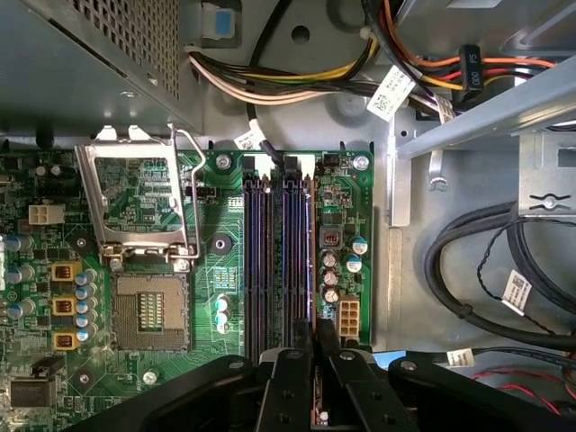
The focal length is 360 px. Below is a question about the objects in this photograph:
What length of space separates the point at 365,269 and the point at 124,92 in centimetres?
13.9

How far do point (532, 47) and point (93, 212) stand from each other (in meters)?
0.229

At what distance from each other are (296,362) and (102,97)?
4.39 inches

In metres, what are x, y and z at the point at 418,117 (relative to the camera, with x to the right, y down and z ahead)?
(0.069, -0.055, 0.189)

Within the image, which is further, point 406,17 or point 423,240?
point 423,240

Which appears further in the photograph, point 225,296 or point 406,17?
point 225,296

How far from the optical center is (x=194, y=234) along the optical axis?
186 mm

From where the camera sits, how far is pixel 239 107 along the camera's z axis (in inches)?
7.68

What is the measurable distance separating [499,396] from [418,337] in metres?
0.127

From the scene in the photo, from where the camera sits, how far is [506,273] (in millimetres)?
202

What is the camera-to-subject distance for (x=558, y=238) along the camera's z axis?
0.198m

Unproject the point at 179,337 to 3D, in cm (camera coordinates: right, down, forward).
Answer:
(-5.9, 6.4, 19.1)

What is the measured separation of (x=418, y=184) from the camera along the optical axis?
201mm

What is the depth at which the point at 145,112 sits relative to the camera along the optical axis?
0.143 m

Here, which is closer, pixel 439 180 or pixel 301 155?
pixel 439 180

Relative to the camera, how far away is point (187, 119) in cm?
16.8

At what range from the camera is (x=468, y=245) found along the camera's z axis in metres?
0.204

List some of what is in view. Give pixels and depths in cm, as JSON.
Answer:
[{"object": "empty processor socket", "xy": [150, 310], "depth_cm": 19.1}]
